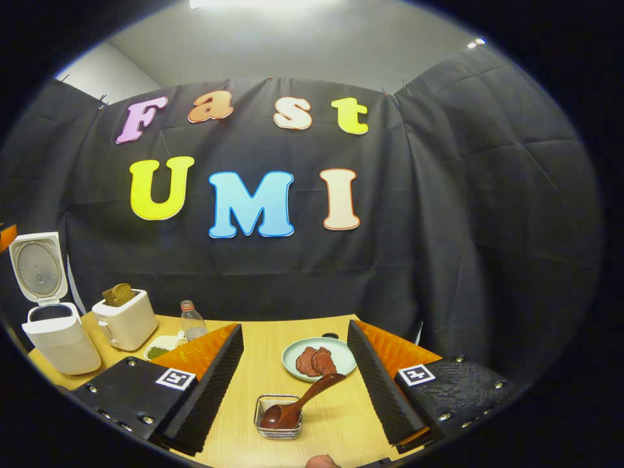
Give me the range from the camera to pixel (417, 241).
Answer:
0.825 m.
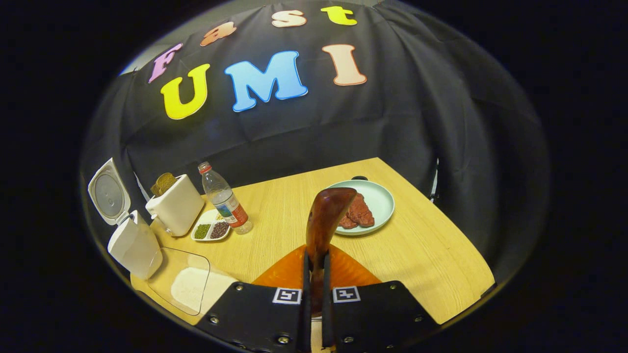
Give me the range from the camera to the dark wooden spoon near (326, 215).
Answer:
0.096 m.
